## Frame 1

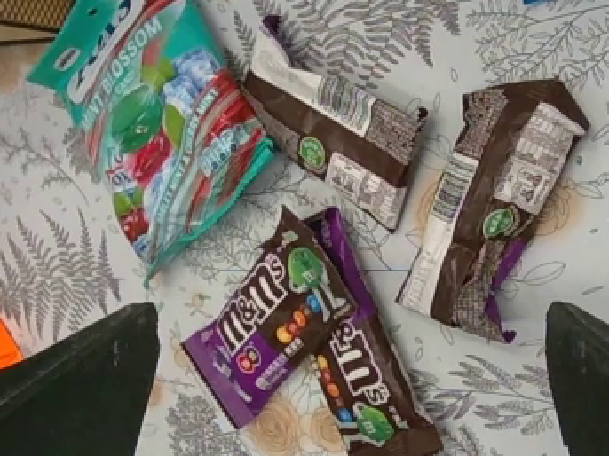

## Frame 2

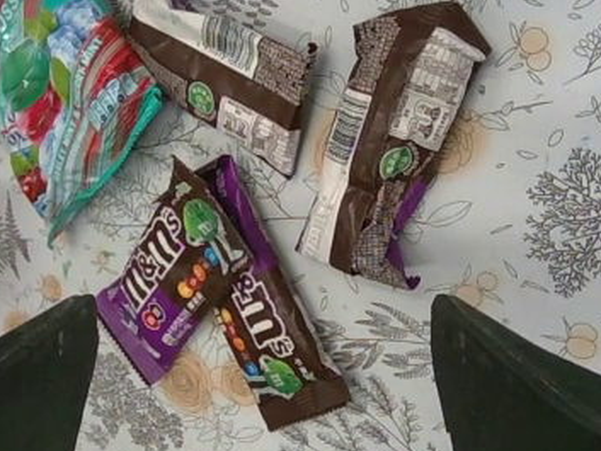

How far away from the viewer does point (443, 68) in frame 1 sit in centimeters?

32.4 cm

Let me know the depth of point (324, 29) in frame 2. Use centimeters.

29.7 cm

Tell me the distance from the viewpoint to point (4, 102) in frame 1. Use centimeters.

52.6 cm

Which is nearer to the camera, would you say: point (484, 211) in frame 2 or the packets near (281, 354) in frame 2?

point (484, 211) in frame 2

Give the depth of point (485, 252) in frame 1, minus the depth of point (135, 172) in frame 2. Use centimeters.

-7.1 cm

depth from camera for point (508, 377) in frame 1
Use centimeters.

32.2 cm

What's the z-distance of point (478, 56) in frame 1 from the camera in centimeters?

31.3 cm

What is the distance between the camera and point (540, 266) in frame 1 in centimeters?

30.7 cm

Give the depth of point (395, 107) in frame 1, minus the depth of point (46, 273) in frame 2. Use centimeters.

-9.2 cm

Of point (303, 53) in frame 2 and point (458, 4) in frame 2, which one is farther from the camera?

point (303, 53) in frame 2

